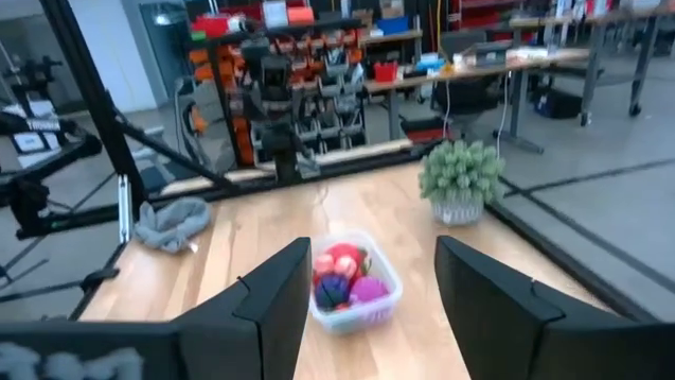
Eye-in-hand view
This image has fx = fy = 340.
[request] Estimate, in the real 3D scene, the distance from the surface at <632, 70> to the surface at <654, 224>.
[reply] 252.8 cm.
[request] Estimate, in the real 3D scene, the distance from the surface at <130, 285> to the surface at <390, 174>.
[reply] 59.5 cm.
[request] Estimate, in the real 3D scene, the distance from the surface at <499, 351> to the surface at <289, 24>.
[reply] 241.2 cm.
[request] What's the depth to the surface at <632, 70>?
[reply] 349.5 cm.
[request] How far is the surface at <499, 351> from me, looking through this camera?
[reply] 7.0 cm.
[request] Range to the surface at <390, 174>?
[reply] 86.1 cm.
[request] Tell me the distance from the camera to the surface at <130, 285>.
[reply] 59.2 cm.
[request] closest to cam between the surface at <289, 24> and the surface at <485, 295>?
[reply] The surface at <485, 295>.
